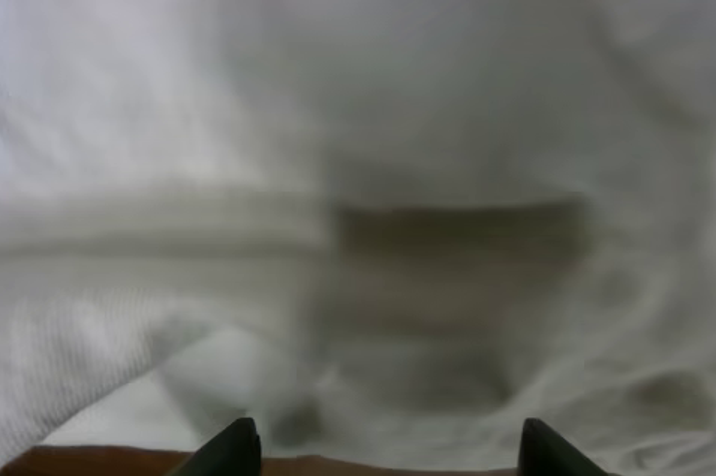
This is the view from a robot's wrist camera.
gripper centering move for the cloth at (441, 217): right by 8 mm, up by 46 mm
